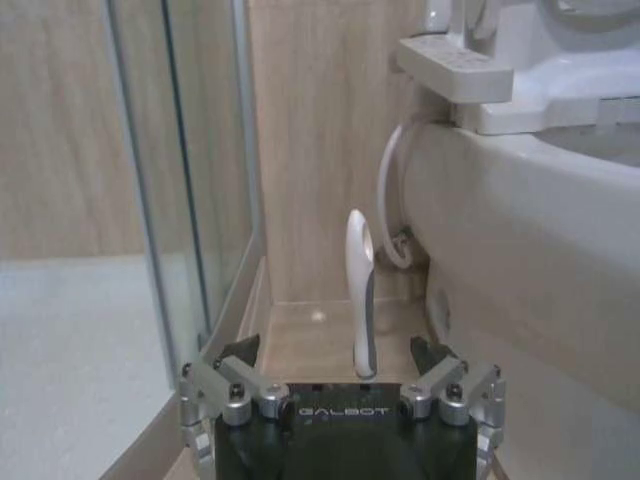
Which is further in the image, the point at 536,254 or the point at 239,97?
the point at 239,97

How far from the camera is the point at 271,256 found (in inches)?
32.07

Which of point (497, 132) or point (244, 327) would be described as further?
point (244, 327)

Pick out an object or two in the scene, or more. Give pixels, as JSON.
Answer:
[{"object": "brush handle", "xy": [361, 290]}]

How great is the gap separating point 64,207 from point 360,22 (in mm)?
818

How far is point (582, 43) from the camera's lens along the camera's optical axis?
1.601 feet

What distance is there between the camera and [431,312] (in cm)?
82.8

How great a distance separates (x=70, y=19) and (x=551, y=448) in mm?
1109

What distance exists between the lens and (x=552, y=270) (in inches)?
13.65

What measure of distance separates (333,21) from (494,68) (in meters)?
0.482

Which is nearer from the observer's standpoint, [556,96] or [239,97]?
[556,96]

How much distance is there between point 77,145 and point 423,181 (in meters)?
0.824

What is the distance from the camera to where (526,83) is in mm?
478

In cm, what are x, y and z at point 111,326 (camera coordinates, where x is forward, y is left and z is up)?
(69.3, 44.4, -13.2)

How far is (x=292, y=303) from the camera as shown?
0.850 metres

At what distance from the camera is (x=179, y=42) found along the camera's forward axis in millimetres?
458

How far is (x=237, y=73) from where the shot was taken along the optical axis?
0.713 meters

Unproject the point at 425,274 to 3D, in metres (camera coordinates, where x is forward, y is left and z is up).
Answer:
(0.907, -0.294, -0.064)
